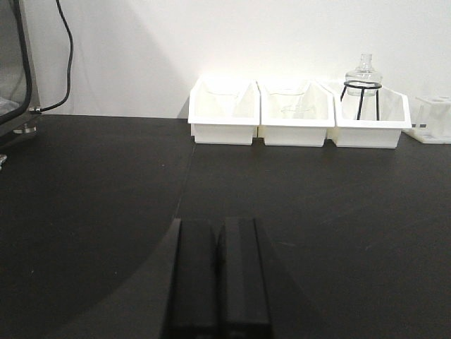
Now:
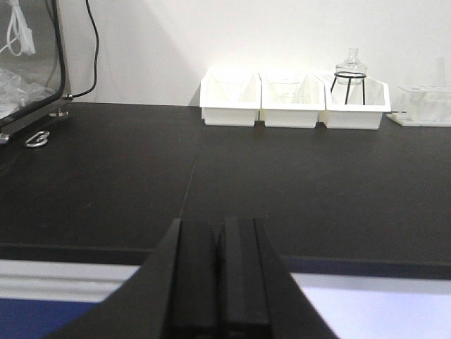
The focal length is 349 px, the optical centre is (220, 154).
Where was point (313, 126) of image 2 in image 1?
[321, 144]
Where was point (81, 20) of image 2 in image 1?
[52, 21]
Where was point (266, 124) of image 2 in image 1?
[266, 142]
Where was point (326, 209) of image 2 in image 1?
[350, 272]
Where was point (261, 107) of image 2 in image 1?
[260, 123]
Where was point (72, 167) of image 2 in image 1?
[24, 206]
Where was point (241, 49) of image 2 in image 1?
[236, 55]
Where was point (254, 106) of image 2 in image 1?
[251, 122]
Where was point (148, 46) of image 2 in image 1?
[130, 50]
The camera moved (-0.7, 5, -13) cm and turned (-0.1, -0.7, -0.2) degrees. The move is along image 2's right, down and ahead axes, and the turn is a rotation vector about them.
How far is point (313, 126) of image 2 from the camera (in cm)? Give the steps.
In image 1: (321, 144)
Lens distortion: small
Corrected for the turn = (321, 144) rotated by (0.1, 0.7, 0.2) degrees = (326, 144)
Parallax in y = 144 − 126 = 18 px
Pixels from centre = 144 − 154 = -10 px
Depth = (focal length × move down − pixels from centre × move ahead) / parallax = (349 × 5 − (-10) × (-13)) / 18 = (1745 − 130) / 18 = 1615 / 18 = 89.7 cm
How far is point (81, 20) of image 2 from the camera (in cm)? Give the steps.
In image 1: (52, 21)
Lens distortion: small
Corrected for the turn = (52, 21) rotated by (0.1, 0.7, 0.2) degrees = (58, 20)
Parallax in x = 58 − 81 = -23 px
Pixels from centre = 58 − 220 = -162 px
Depth = (focal length × move right − pixels from centre × move ahead) / parallax = (349 × (-0.7) − (-162) × (-13)) / (-23) = (-244.3 − 2106) / (-23) = -2350.3 / (-23) = 102.2 cm
